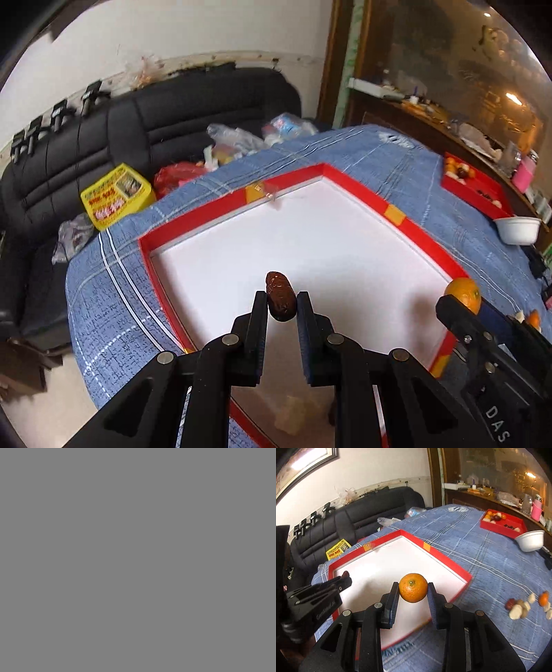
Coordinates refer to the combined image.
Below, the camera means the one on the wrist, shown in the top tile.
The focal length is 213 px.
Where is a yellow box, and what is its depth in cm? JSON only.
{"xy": [118, 196], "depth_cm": 55.9}
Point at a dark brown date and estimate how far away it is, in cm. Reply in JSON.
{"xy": [280, 295], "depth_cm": 11.3}
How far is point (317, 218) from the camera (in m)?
0.243
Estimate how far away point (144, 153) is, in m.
0.748
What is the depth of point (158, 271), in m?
0.176
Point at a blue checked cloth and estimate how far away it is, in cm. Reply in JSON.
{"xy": [104, 296], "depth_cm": 14.2}
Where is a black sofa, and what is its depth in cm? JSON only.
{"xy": [145, 118], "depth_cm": 68.7}
